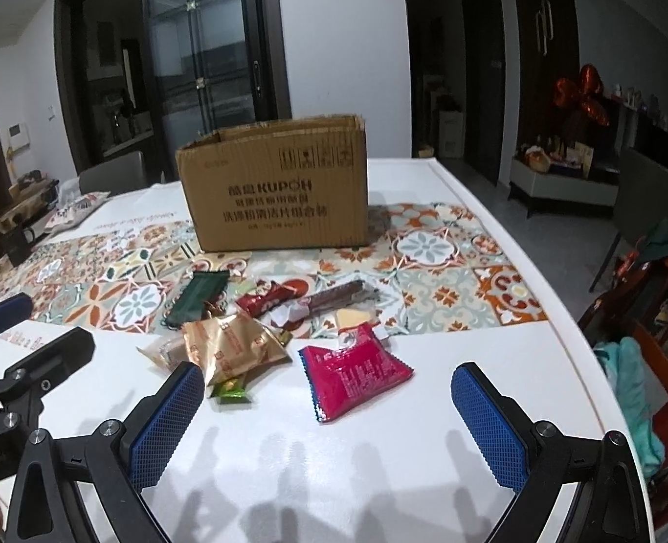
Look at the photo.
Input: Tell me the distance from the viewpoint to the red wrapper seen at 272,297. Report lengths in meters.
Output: 0.294 m
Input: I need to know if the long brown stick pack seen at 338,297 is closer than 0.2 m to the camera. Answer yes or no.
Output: No
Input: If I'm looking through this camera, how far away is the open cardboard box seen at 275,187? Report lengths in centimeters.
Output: 33.4 cm
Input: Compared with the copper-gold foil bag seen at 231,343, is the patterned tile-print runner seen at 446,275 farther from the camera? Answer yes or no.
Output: Yes
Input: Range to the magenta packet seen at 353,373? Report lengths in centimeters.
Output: 20.1 cm
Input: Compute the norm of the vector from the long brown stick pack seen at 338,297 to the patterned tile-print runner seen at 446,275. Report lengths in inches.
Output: 5.1 in
